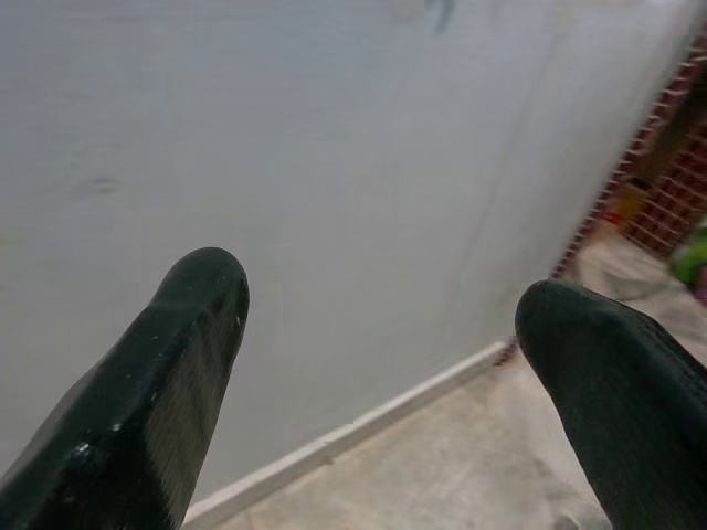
In this photo, does the spot at pixel <220, 25> lie less than 30 inches from the point the shot was taken from?
Yes
What distance is the spot at pixel <588, 218> from the camera at?
34.2 inches
camera to the spot at pixel <263, 154> distance pls
14.5 inches
How far away from the viewer does the spot at pixel <497, 210> sit?
26.0 inches
What's the length of the vector from the spot at pixel <497, 210> to the spot at pixel <483, 499>?
22.2 inches
the spot at pixel <360, 60> further from lens than the spot at pixel <444, 192>
No
distance from camera to the spot at pixel <483, 499>?
33.6 inches
